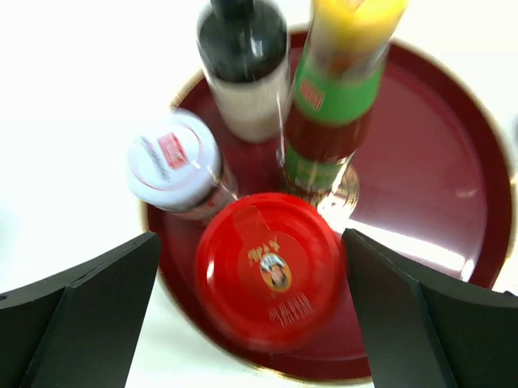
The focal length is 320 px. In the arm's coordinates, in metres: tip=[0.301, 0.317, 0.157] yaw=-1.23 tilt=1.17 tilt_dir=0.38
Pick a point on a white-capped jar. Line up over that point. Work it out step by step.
White-capped jar: at (179, 173)
Going straight down, the gripper lands at: (249, 238)
Error right in the image ≈ -0.049 m
Error up in the image ≈ 0.048 m
Image right, in the arm's axes = (cos(yaw), sin(yaw)) = (cos(-1.23), sin(-1.23)) = (0.334, -0.942)
Image up, in the arm's axes = (-sin(yaw), cos(yaw)) = (0.942, 0.334)
Move = error right × image right + error up × image up = -0.049 × (0.334, -0.942) + 0.048 × (0.942, 0.334) = (0.029, 0.062) m
Target = tip + move = (0.301, 0.317) + (0.029, 0.062) = (0.330, 0.379) m
Distance to move = √(0.029² + 0.062²) = 0.068 m
Lined up already (within 0.02 m)? 0.068 ≥ 0.02, so no
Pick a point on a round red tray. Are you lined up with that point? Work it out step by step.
Round red tray: at (434, 201)
Going straight down, the gripper lands at: (249, 238)
Error right in the image ≈ 0.145 m
Error up in the image ≈ 0.050 m
Image right, in the arm's axes = (cos(yaw), sin(yaw)) = (cos(-1.23), sin(-1.23)) = (0.334, -0.942)
Image up, in the arm's axes = (-sin(yaw), cos(yaw)) = (0.942, 0.334)
Move = error right × image right + error up × image up = 0.145 × (0.334, -0.942) + 0.050 × (0.942, 0.334) = (0.096, -0.120) m
Target = tip + move = (0.301, 0.317) + (0.096, -0.120) = (0.397, 0.197) m
Distance to move = √(0.096² + (-0.120)²) = 0.154 m
Lined up (within 0.02 m)? 0.154 ≥ 0.02, so no
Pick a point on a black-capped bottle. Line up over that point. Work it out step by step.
Black-capped bottle: at (244, 40)
Going straight down, the gripper lands at: (249, 238)
Error right in the image ≈ -0.004 m
Error up in the image ≈ 0.123 m
Image right, in the arm's axes = (cos(yaw), sin(yaw)) = (cos(-1.23), sin(-1.23)) = (0.334, -0.942)
Image up, in the arm's axes = (-sin(yaw), cos(yaw)) = (0.942, 0.334)
Move = error right × image right + error up × image up = -0.004 × (0.334, -0.942) + 0.123 × (0.942, 0.334) = (0.115, 0.045) m
Target = tip + move = (0.301, 0.317) + (0.115, 0.045) = (0.416, 0.362) m
Distance to move = √(0.115² + 0.045²) = 0.123 m
Lined up already (within 0.02 m)? 0.123 ≥ 0.02, so no
